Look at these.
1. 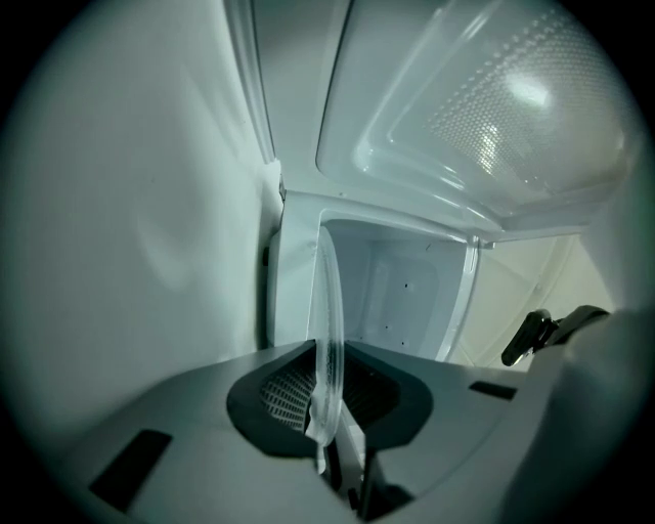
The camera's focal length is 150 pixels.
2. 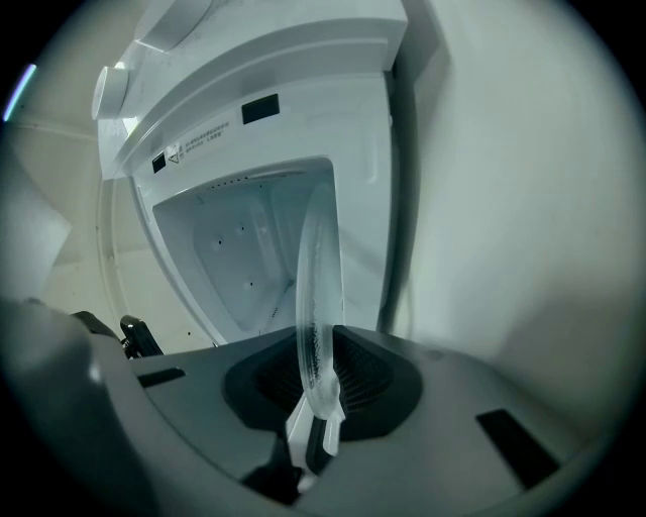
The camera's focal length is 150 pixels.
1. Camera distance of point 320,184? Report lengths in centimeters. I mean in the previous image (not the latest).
8.4 cm
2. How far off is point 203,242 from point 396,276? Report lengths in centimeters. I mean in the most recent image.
23.0 cm
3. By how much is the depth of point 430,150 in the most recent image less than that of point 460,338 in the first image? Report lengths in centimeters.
9.8 cm
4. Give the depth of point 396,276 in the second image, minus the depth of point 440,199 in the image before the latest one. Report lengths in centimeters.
4.1 cm
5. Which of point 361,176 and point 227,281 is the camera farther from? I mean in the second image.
Point 227,281
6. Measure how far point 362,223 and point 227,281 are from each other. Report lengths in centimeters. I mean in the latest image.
23.5 cm
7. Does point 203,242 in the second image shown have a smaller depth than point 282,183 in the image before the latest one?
No
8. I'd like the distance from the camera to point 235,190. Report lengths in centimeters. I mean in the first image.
7.6 cm
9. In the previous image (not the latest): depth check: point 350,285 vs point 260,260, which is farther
Point 350,285
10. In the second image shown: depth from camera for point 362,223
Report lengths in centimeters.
8.2 cm
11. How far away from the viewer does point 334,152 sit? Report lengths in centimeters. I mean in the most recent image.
6.6 cm
